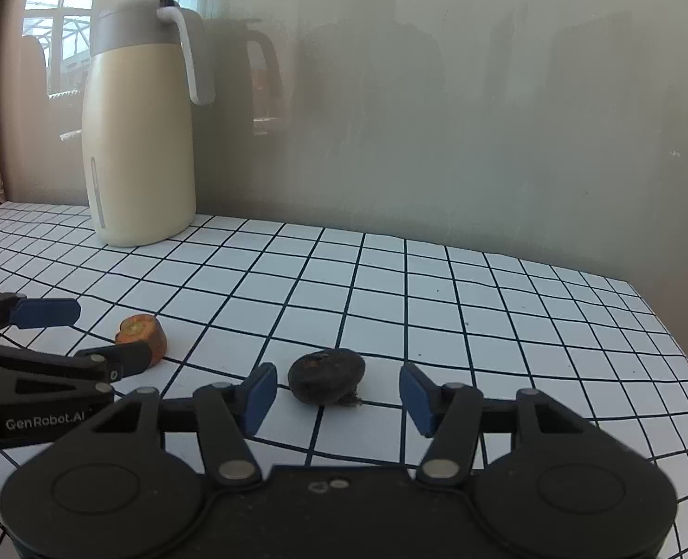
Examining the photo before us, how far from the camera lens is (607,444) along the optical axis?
0.053 meters

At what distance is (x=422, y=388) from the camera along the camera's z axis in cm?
10.0

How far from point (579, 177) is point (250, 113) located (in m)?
0.402

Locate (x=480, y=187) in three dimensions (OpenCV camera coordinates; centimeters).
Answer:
(15.8, -10.7, 37.0)

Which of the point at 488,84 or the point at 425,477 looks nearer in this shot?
the point at 425,477

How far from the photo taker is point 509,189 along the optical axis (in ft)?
1.195

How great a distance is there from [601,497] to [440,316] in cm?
23.2

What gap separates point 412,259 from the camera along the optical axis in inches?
13.74

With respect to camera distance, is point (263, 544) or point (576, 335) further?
point (576, 335)

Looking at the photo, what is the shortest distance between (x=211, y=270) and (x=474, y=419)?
0.272 meters

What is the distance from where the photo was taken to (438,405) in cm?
9.1

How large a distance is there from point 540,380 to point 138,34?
0.454m

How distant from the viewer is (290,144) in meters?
0.381

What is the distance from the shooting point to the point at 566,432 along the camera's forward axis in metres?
0.066

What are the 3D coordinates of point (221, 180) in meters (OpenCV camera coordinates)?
(-0.156, -0.128, 0.413)

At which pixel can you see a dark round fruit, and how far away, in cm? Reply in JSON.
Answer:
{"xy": [327, 375], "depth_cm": 17.7}

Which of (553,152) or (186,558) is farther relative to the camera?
(553,152)

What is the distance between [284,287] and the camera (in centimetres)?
28.6
